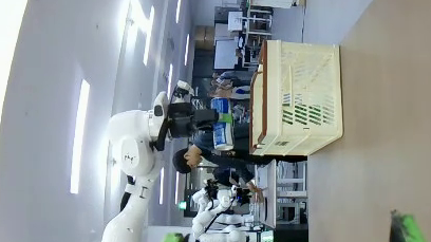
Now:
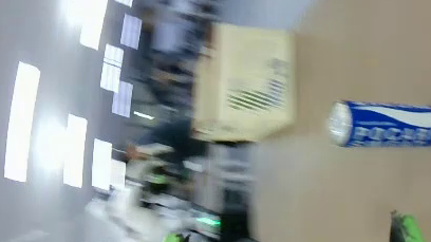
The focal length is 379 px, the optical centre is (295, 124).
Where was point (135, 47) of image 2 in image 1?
[189, 64]
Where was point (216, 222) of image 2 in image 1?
[269, 237]
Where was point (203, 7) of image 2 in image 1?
[258, 26]
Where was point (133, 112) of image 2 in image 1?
hidden
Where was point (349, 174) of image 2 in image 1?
[392, 185]
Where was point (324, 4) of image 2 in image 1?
[367, 18]
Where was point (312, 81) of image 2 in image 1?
[357, 95]
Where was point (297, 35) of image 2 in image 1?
[341, 49]
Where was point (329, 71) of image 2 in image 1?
[372, 84]
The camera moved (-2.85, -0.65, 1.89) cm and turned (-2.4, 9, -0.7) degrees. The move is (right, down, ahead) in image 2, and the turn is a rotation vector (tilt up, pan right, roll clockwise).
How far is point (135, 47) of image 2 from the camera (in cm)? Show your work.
In image 1: (189, 64)
Lens distortion: too large to triangulate
Depth by eye ≈ 439.8 cm
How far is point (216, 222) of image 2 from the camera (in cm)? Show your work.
In image 1: (269, 237)
Lens distortion: small
Without the rotation = (269, 237) rotated by (2.4, -9, 0.7) degrees = (207, 222)
Shift in x = 207 - 216 = -9 px, too small to triangulate
Depth by eye ≈ 256.7 cm
